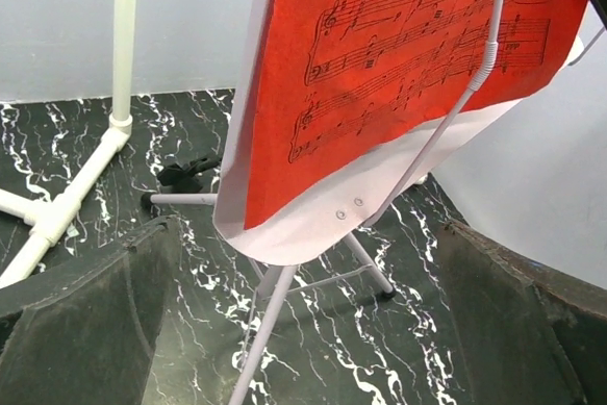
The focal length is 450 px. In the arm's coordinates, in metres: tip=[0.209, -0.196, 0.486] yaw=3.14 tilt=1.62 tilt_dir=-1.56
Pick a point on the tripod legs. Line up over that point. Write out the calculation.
Tripod legs: at (261, 336)
Where the gripper would land: below the picture
Offset right in the picture ~ 0.067 m
Offset up in the picture ~ 0.096 m
Picture right, in the arm's axes = (cos(yaw), sin(yaw)) = (cos(3.14), sin(3.14)) = (-1.000, 0.002)
Picture up, in the arm's axes = (-sin(yaw), cos(yaw)) = (-0.002, -1.000)
Move = offset right * picture right + offset up * picture up = 0.067 * (-1.000, 0.002) + 0.096 * (-0.002, -1.000) = (-0.067, -0.096) m
New position = tip + move = (0.209, -0.196) + (-0.067, -0.096) = (0.142, -0.292) m
Length of the move = sqrt((-0.067)**2 + (-0.096)**2) = 0.117 m
Already lined up (within 0.02 m)? 0.117 >= 0.02, so no
